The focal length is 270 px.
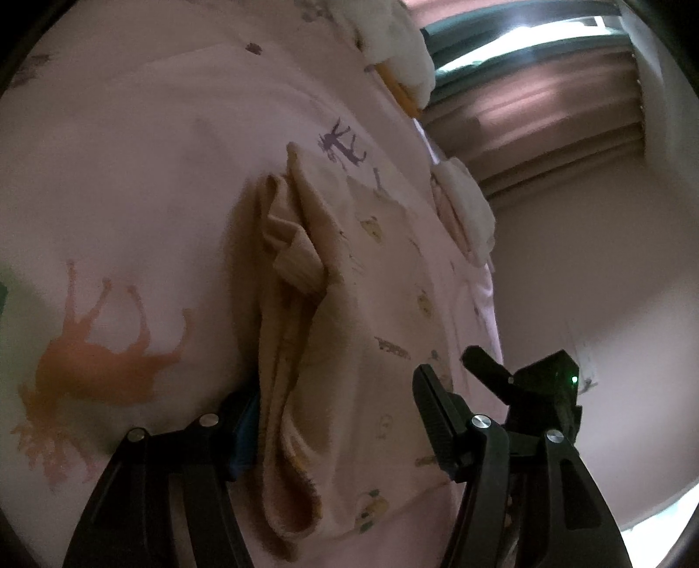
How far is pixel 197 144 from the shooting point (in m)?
0.110

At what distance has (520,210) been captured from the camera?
140.2cm

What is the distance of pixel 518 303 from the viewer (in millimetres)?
1264

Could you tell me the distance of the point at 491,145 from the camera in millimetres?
1115

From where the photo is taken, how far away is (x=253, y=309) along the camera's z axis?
0.113m

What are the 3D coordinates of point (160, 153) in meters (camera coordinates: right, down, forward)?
(-0.090, -0.066, 0.088)

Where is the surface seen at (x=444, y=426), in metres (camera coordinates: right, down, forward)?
(0.031, 0.044, 0.075)

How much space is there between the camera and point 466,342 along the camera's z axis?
446mm

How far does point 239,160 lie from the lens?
13.6cm

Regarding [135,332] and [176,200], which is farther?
[176,200]

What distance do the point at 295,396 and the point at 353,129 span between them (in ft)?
1.306

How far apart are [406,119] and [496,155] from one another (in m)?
0.983

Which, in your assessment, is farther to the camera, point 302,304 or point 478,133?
point 478,133

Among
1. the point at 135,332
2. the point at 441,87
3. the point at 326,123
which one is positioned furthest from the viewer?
the point at 441,87

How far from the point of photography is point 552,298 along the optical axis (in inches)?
44.21

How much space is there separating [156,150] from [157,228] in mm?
45

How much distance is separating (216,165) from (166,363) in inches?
4.13

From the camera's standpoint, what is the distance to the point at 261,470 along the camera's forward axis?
75mm

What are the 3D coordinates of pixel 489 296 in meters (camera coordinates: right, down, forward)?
(0.493, 0.012, 0.852)

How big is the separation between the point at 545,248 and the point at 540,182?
426 millimetres

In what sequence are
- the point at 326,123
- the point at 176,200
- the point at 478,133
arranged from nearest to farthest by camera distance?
the point at 176,200
the point at 326,123
the point at 478,133

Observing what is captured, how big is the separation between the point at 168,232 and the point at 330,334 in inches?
3.09
